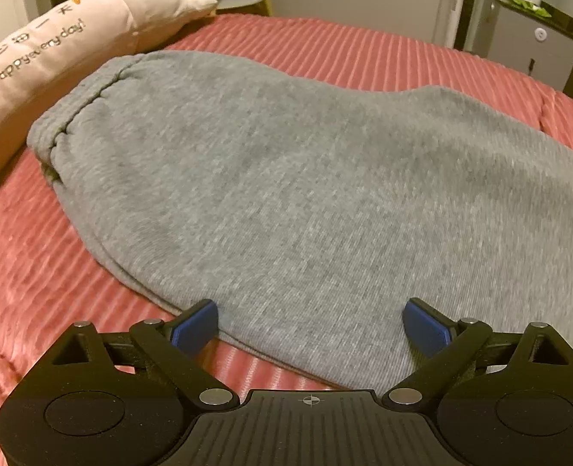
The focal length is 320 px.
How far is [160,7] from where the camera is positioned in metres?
0.349

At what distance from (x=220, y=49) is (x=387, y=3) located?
1.589 metres

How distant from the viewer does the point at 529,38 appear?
933mm

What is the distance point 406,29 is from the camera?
1495 millimetres

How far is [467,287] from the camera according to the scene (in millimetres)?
163

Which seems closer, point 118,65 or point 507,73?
point 118,65

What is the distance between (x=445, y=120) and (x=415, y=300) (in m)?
0.184

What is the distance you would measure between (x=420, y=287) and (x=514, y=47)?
60.52 inches

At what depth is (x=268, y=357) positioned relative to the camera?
154mm

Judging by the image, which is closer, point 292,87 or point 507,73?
point 292,87

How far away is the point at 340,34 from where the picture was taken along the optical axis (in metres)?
0.447

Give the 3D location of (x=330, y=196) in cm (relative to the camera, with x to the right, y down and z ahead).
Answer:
(2.9, -2.4, 20.7)

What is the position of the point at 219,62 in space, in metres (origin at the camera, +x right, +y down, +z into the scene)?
(-0.065, -0.159, 0.268)

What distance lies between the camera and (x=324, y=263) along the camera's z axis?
0.587 feet

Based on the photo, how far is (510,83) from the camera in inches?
14.21

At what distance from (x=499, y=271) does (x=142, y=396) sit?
19.3 cm

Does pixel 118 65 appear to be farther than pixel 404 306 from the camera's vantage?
Yes

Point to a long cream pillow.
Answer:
(38,66)

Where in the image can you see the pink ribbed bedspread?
(30, 285)
